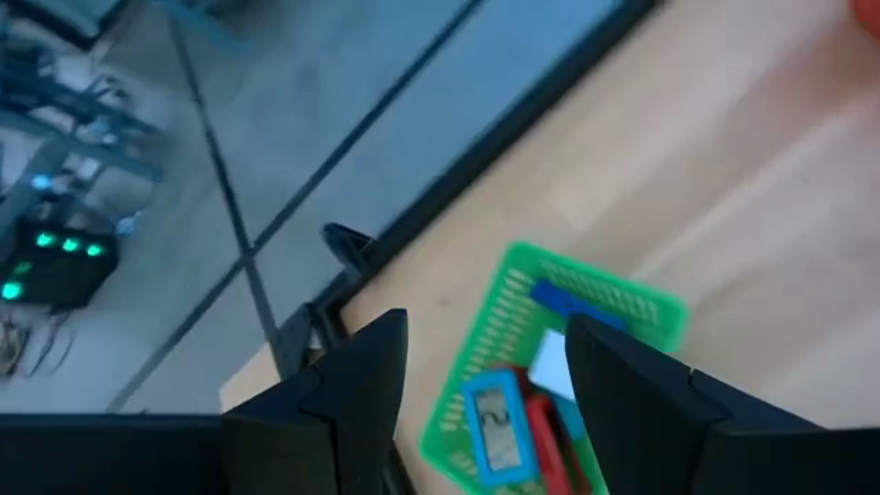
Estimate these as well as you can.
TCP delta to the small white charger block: Right 54 millimeters, down 109 millimeters, forward 140 millimeters
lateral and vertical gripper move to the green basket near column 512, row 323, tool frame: Right 37 millimeters, down 98 millimeters
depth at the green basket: 312 millimeters
